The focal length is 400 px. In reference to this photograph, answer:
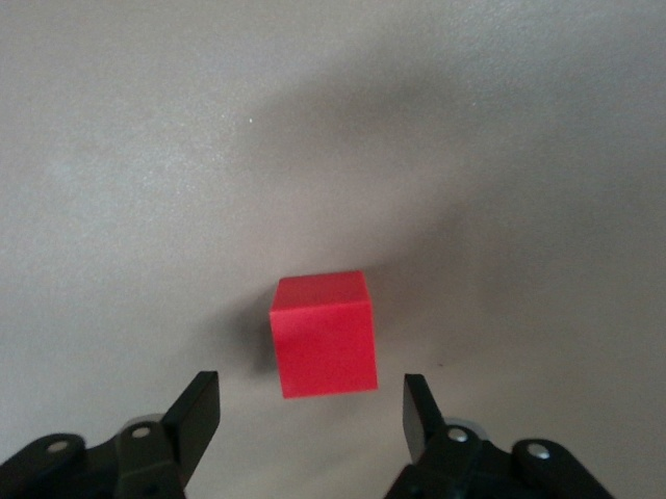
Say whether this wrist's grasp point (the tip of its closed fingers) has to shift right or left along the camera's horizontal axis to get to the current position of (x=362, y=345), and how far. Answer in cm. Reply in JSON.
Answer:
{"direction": "right", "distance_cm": 2.0}

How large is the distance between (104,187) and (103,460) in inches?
4.13

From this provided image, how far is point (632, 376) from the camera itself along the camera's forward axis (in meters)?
0.19

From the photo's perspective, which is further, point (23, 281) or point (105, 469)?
point (23, 281)

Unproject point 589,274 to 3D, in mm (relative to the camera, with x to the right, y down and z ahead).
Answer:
(112, 9, 176)

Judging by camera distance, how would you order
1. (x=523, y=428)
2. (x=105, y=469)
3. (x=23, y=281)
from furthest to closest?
1. (x=523, y=428)
2. (x=23, y=281)
3. (x=105, y=469)

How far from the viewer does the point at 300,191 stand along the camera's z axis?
16.5 cm

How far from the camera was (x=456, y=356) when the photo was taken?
185 millimetres

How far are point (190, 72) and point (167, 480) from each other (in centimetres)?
13.7

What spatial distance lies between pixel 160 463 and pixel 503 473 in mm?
84

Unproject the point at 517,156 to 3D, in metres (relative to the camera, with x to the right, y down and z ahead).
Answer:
(0.074, -0.040, 0.163)

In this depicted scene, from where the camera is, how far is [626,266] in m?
0.17

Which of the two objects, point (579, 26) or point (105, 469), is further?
point (579, 26)

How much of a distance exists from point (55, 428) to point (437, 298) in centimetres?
19.2

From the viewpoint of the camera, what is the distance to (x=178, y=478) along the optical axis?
8.7cm

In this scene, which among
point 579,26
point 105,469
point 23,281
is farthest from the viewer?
point 23,281

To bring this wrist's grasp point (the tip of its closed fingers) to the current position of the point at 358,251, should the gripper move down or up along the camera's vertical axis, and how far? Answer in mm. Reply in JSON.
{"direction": "up", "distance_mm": 63}

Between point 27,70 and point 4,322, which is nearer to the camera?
point 27,70

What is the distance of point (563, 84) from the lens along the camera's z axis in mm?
156

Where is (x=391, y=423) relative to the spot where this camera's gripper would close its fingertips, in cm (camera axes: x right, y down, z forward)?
(3.7, 2.0, 3.0)

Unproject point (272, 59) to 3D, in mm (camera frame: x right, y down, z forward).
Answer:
(-24, -74, 152)

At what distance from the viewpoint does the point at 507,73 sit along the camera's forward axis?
0.15 m

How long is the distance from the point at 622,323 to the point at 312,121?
0.542ft

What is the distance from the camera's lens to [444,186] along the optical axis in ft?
0.54

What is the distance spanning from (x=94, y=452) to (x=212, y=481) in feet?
0.36

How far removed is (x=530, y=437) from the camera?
198 mm

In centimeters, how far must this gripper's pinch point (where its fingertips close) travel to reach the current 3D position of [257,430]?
4.7
